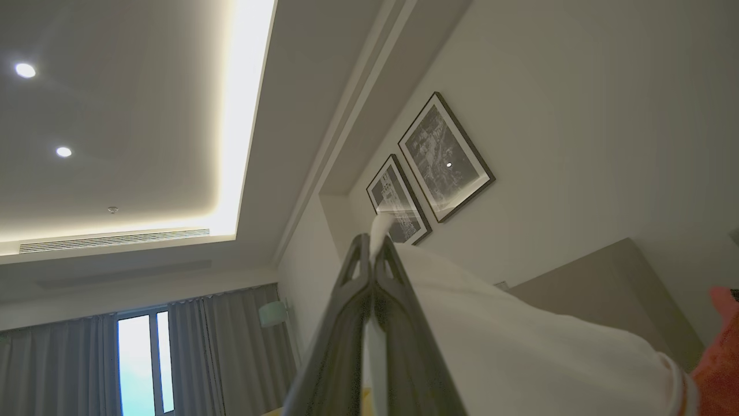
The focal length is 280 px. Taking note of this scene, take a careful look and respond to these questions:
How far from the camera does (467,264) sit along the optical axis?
4.880ft

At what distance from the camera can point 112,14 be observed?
1219 millimetres

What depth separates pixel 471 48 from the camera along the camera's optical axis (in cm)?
139.8

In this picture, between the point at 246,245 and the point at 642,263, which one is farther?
the point at 246,245

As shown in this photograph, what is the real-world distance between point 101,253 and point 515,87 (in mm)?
3365

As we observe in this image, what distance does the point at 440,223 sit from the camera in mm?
1629

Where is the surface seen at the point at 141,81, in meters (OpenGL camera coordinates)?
(-1.266, 0.770, -1.516)

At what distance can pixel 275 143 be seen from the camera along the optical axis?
6.651ft

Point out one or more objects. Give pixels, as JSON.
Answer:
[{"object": "white sleeve", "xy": [520, 352]}]

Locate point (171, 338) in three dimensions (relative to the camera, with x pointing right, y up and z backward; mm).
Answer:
(-2140, -1289, -2986)

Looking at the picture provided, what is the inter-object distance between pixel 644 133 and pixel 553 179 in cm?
31.2

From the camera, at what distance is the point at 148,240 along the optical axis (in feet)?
8.405

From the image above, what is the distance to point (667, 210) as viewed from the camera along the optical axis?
841 millimetres

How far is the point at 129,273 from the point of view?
2.866m

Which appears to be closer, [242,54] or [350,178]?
[242,54]

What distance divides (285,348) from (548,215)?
10.662 ft

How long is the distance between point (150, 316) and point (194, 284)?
573 millimetres

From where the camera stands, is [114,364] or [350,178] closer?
[350,178]
